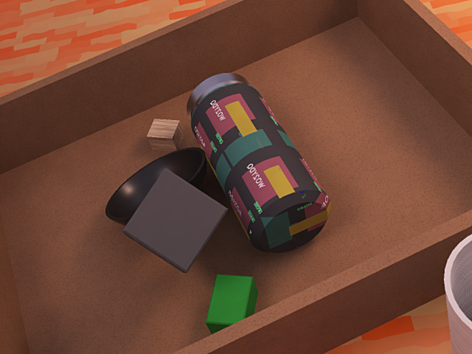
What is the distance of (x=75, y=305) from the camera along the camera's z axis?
50.4cm

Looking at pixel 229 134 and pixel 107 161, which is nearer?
pixel 229 134

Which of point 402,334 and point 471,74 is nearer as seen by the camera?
point 402,334

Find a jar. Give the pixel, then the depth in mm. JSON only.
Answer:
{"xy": [257, 164], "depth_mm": 469}

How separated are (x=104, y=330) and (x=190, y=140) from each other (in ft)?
0.61

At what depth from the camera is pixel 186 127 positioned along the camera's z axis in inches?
23.47

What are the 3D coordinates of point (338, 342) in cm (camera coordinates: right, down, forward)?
(6.9, 11.1, 44.1)

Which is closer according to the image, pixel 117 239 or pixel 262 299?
pixel 262 299

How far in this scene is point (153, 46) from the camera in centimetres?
57.3

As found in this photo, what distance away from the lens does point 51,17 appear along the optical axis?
2.465 feet

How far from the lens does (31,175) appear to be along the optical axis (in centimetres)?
59.8

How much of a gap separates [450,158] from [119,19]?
1.299ft

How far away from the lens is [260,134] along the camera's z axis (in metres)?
0.49

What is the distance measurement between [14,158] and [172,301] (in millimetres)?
221

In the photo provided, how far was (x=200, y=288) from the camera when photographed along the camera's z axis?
1.611 ft

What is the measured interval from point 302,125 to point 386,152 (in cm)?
7.8

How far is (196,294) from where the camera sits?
1.603 feet

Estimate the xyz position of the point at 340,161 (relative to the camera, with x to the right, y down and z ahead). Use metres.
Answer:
(0.086, -0.013, 0.538)
